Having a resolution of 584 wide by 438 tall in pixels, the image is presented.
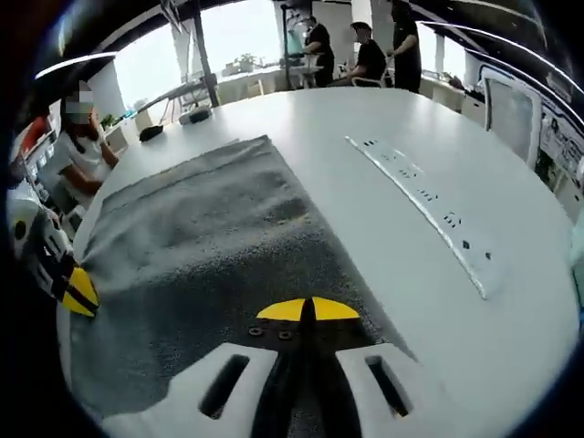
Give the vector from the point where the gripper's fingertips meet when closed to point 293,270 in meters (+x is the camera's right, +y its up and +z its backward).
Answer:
(-0.018, 0.014, -0.007)

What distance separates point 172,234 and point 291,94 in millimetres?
572

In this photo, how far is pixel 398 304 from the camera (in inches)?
4.49

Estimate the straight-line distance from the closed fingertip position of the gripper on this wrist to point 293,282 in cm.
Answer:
1.9

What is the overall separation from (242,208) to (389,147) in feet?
0.76

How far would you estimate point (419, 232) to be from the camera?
15.5cm

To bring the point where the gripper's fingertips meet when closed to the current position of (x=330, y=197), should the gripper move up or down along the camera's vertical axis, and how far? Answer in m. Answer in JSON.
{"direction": "up", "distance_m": 0.070}

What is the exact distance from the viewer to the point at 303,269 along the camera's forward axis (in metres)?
0.14

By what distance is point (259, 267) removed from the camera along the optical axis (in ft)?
0.45

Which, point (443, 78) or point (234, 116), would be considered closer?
point (234, 116)

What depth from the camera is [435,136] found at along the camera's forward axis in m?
0.31

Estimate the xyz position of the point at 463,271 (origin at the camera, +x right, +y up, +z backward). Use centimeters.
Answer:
(14.3, -5.3, -12.1)

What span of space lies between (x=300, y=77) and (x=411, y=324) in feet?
7.61

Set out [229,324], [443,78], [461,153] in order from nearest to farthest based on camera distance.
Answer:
[229,324] < [461,153] < [443,78]

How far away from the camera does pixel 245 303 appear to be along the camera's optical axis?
117 mm

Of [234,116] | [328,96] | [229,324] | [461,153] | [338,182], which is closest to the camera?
[229,324]

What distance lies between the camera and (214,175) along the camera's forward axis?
228 millimetres

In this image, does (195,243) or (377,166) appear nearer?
(195,243)

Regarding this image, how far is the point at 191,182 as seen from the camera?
221 mm

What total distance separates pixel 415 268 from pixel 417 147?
22.9cm

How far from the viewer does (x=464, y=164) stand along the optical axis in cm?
23.7

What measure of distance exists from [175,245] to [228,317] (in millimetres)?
90

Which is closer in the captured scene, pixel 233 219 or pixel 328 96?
pixel 233 219

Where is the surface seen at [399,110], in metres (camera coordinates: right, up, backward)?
(0.255, 0.267, -0.413)

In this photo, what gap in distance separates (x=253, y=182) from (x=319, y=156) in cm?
9.6

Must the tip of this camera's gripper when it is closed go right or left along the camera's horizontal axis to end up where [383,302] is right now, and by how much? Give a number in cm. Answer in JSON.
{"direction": "right", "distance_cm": 4.6}

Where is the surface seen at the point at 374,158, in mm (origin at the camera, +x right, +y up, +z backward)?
(97, 73, -242)
